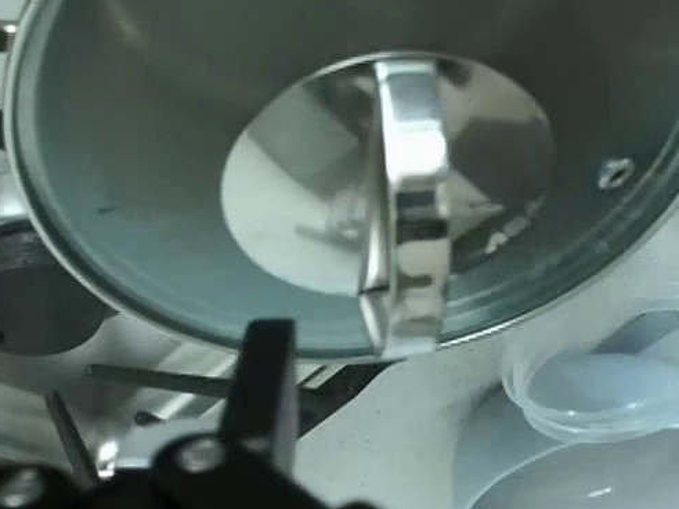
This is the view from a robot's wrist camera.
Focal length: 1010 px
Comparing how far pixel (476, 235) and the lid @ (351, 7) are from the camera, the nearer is the lid @ (351, 7).
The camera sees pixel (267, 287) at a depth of twenty-seven centimetres.
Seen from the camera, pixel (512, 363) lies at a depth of fifty centimetres.
